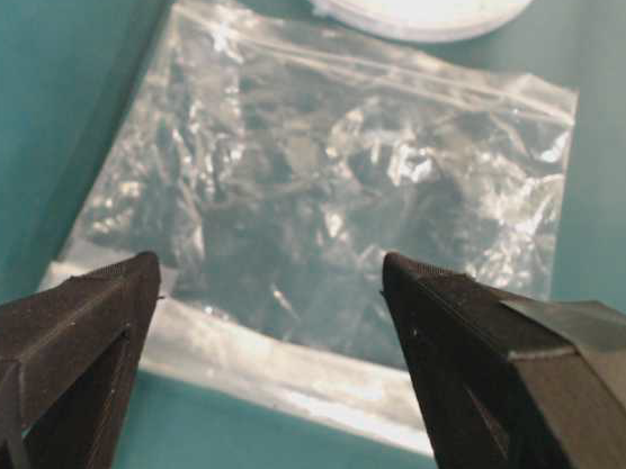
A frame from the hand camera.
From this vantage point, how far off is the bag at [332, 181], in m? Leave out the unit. 0.380
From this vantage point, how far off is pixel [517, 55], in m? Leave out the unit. 0.438
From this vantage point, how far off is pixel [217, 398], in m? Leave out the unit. 0.327
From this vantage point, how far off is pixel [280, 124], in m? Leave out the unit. 0.392
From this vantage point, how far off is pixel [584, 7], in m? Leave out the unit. 0.462
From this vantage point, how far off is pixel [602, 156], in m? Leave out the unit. 0.412
